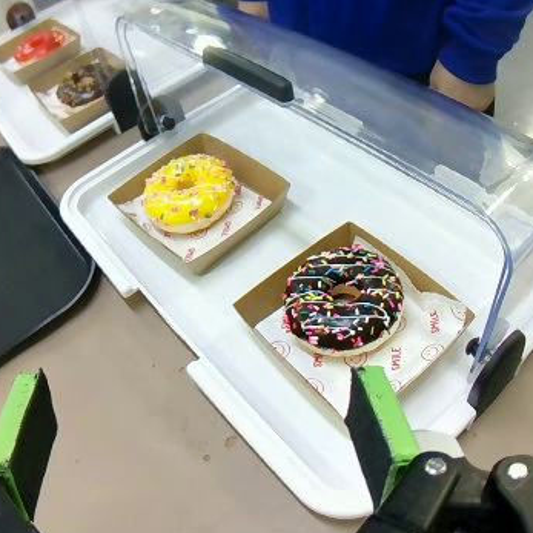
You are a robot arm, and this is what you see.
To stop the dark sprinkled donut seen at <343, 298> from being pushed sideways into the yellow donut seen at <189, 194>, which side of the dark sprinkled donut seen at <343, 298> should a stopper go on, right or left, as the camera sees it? Left
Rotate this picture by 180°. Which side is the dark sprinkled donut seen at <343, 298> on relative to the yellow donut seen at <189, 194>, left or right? Left
